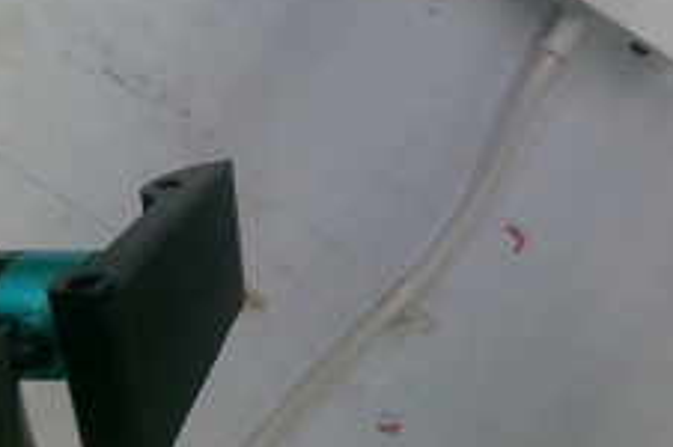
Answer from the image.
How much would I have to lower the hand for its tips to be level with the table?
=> 0.140 m
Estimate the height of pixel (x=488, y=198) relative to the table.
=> 0.000 m
